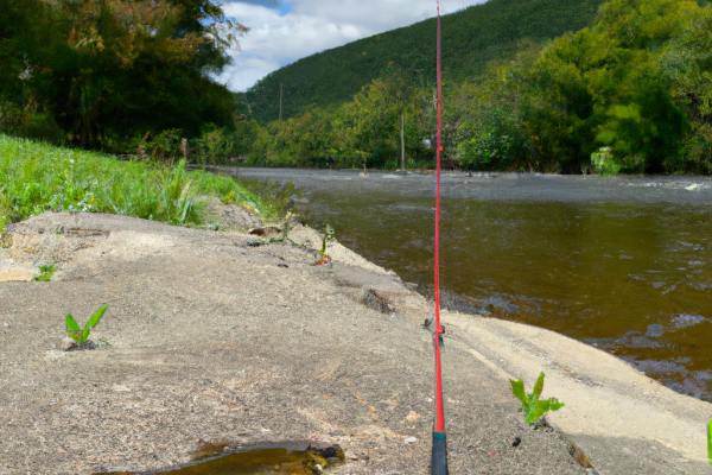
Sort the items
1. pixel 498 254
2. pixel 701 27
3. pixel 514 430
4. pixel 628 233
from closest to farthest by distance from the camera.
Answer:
pixel 514 430, pixel 498 254, pixel 628 233, pixel 701 27

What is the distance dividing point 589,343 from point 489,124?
28.8 metres

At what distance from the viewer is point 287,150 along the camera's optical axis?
5775 cm

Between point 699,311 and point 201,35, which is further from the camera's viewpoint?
point 201,35

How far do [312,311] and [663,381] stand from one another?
2.53 meters

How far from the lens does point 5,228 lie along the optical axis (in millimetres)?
4660

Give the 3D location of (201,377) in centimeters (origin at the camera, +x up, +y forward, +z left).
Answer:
(-54, 206, 60)

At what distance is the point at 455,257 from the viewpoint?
295 inches

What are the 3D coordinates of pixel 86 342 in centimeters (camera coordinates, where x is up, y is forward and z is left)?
(-47, 240, 121)

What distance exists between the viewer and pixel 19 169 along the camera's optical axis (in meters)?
6.05

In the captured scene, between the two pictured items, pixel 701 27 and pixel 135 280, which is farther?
pixel 701 27

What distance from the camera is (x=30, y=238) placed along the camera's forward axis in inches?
171

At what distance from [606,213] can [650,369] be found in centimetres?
892

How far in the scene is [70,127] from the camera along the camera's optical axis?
596 inches

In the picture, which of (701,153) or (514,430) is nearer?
(514,430)

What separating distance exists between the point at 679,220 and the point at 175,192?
9.75 meters

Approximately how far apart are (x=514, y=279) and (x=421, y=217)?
17.4 ft

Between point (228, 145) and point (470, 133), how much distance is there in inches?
758

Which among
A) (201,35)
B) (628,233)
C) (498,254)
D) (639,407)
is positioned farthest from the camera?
(201,35)

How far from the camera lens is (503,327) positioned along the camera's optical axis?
181 inches

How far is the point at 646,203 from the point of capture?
13.7 metres

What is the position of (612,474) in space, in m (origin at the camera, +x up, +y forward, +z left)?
(-0.83, 1.88, -0.90)

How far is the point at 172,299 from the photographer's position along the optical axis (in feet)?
10.5
